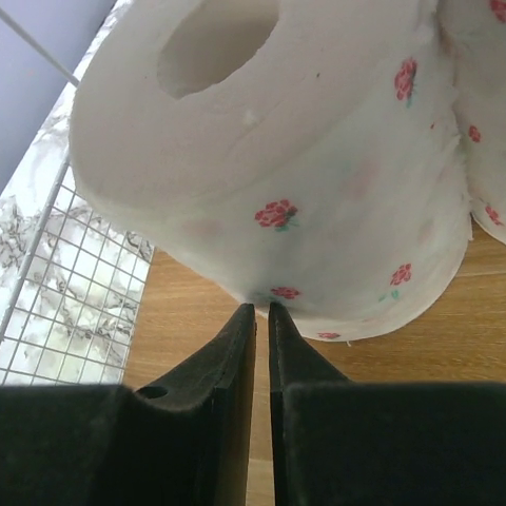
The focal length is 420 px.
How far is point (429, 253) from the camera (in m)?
0.145
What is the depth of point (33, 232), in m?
0.363
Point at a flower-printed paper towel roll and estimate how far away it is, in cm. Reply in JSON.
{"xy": [294, 171], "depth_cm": 8.5}
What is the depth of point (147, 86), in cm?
11.1
